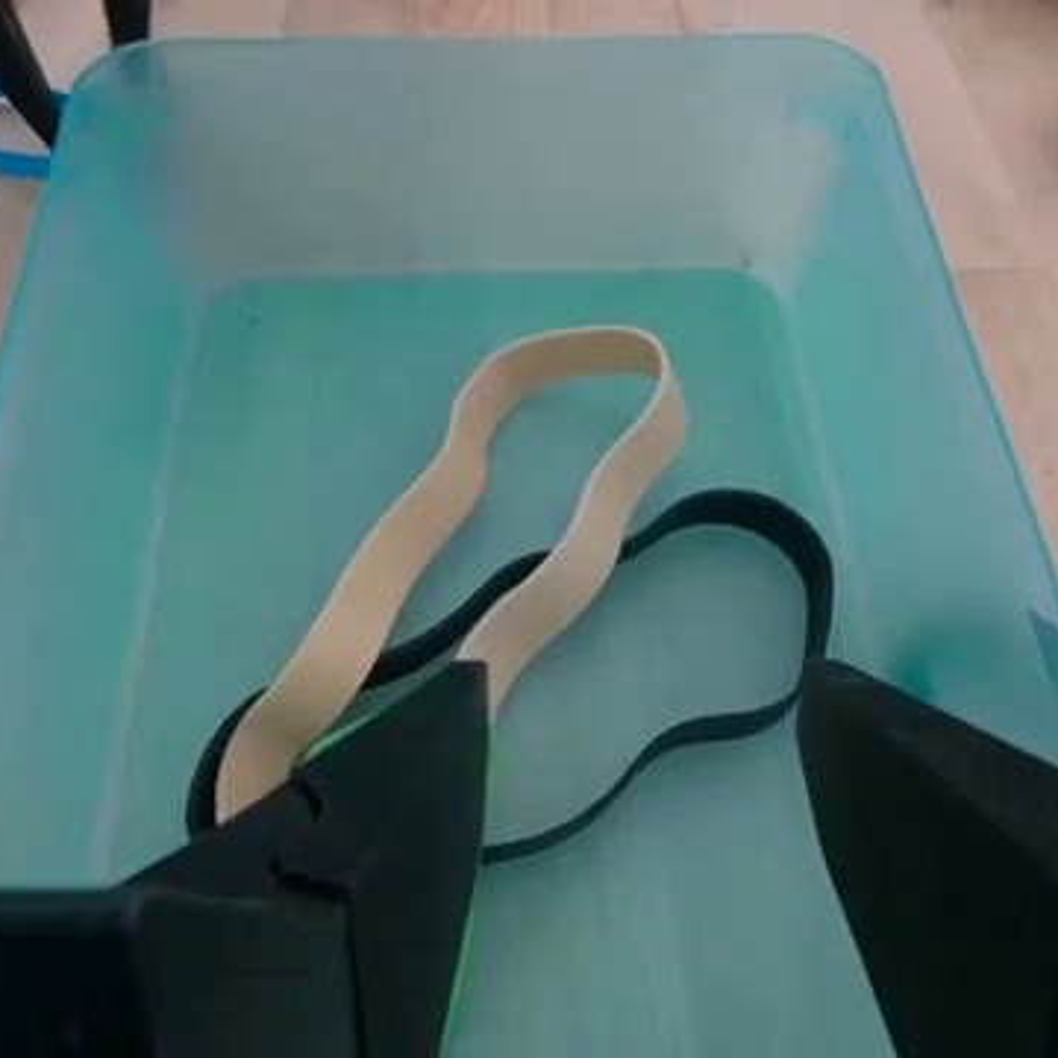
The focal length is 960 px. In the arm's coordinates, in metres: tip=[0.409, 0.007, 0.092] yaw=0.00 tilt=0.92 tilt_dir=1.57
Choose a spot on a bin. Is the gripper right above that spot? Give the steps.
Bin: pixel (16, 468)
Spot straight below the gripper: (598, 885)
Gap right in the image ~ -0.109 m
Gap up in the image ~ 0.060 m
Image right, in the arm's axes = (cos(yaw), sin(yaw)) = (cos(0.00), sin(0.00)) = (1.000, 0.000)
Image up, in the arm's axes = (-sin(yaw), cos(yaw)) = (0.000, 1.000)
Move = gap right * image right + gap up * image up = -0.109 * (1.000, 0.000) + 0.060 * (0.000, 1.000) = (-0.109, 0.060) m
Goal = tip + move = (0.409, 0.007) + (-0.109, 0.060) = (0.300, 0.067) m
Distance to move = sqrt((-0.109)**2 + 0.060**2) = 0.124 m
Lined up (within 0.02 m)? 0.124 >= 0.02, so no
